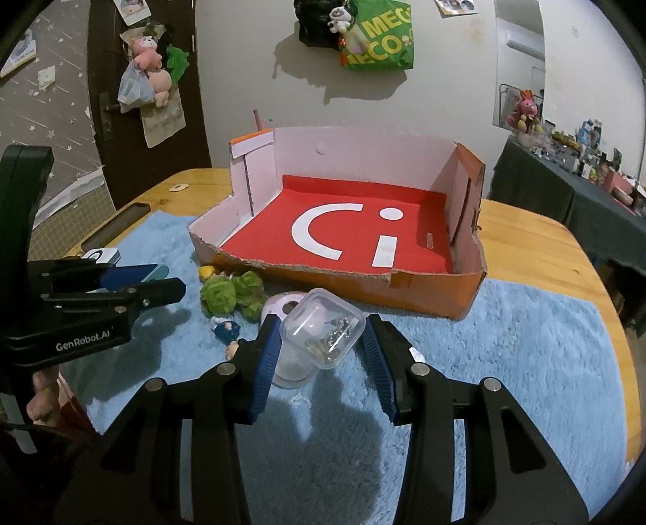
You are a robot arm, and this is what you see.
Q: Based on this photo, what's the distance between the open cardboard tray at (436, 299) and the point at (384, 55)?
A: 1.080 meters.
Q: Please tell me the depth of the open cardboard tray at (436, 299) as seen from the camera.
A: 0.174 meters.
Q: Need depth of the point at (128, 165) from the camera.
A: 0.934 meters.
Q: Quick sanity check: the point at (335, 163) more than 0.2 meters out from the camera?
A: Yes.
